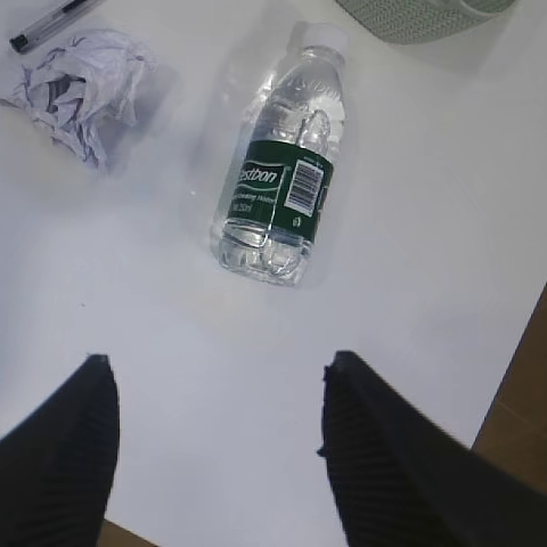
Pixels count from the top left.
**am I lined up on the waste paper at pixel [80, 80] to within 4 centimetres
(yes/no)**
No

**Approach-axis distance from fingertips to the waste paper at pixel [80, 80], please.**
Roughly 23.1 centimetres

